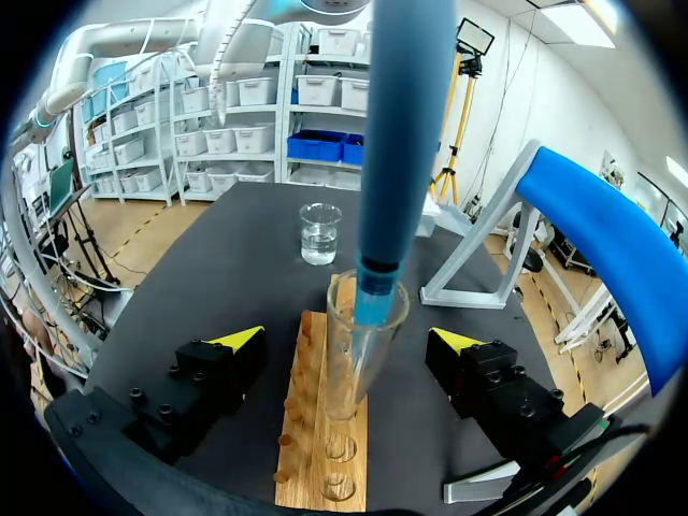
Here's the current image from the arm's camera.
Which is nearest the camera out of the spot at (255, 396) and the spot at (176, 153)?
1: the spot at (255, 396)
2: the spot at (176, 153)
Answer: 1
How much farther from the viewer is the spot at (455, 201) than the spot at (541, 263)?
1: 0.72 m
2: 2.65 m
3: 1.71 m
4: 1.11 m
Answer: 1
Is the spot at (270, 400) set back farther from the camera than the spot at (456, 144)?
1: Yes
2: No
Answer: 2
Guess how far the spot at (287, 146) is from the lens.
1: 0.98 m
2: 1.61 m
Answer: 2
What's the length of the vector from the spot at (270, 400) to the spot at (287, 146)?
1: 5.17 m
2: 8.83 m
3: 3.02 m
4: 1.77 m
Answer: 4
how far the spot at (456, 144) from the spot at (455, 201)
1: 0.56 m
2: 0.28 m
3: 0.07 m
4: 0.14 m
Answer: 1
